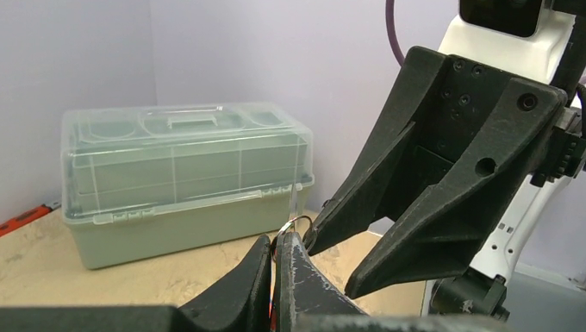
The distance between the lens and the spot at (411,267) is 0.175 m.
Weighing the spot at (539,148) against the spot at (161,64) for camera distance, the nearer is the spot at (539,148).
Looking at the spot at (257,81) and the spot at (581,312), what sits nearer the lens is the spot at (581,312).
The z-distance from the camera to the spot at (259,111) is 0.736 m.
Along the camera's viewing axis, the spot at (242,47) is 0.814 m out.
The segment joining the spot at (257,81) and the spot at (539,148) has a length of 0.713 m.
